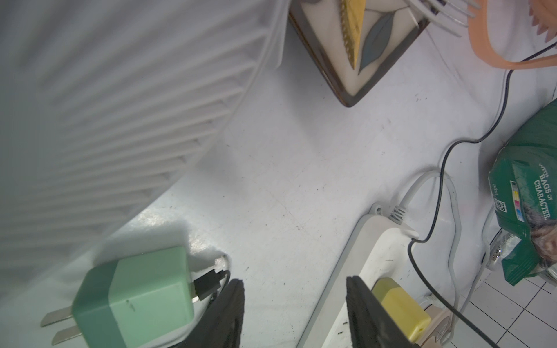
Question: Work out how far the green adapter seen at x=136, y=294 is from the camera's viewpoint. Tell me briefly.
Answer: About 97 mm.

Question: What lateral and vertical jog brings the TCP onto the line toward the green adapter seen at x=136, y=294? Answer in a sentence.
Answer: Shift it 74 mm left and 6 mm down.

